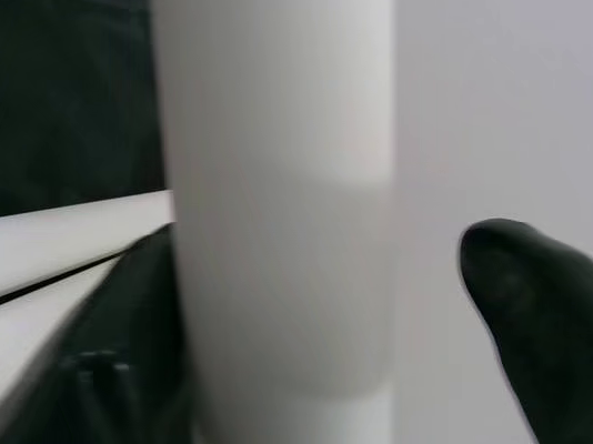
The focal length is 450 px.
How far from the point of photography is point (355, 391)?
6.9 centimetres

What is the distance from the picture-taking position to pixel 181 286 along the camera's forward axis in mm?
71

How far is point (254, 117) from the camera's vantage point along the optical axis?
6.1 cm

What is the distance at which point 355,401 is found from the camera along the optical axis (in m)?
0.07

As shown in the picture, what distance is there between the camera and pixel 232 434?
7.0cm

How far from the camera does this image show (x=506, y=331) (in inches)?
3.12

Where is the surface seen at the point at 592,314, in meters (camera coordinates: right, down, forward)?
(0.042, 0.013, 0.063)

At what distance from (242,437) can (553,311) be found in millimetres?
51

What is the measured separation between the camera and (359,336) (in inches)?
2.58

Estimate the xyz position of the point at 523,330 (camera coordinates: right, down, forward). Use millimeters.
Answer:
(38, 18, 75)

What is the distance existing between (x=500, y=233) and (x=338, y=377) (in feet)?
0.14

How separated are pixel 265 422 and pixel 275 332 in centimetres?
1.6

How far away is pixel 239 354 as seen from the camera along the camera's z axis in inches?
2.65

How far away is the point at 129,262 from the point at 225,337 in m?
0.02

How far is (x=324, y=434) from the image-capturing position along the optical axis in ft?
0.23

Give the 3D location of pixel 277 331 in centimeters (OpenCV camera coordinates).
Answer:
(-0.3, 1.5, 6.4)

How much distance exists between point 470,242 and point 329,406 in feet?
0.14

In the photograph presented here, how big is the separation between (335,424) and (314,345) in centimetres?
1.4
